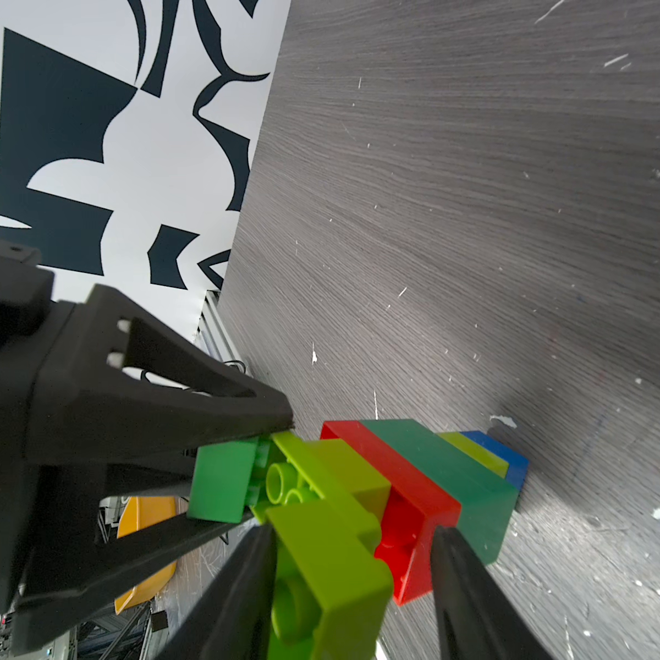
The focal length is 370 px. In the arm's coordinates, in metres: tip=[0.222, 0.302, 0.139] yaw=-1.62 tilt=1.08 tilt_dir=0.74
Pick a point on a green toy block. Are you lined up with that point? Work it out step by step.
Green toy block: at (484, 493)
Going straight down, the gripper lands at: (363, 544)
Offset right in the image ≈ -0.009 m (measured parallel to the ground, though from here the point appears right of the landing spot)
Offset up in the image ≈ 0.004 m
Image right, in the arm's axes = (cos(yaw), sin(yaw)) = (cos(-1.62), sin(-1.62)) = (-0.049, -0.999)
Image up, in the arm's axes = (-sin(yaw), cos(yaw)) = (0.999, -0.049)
Move = offset right × image right + offset up × image up = -0.009 × (-0.049, -0.999) + 0.004 × (0.999, -0.049) = (0.004, 0.009) m
New position = tip + move = (0.222, 0.302) + (0.004, 0.009) = (0.226, 0.311) m
Length of the move = √(0.004² + 0.009²) = 0.010 m
Lined up (within 0.02 m)? 0.010 < 0.02, so yes
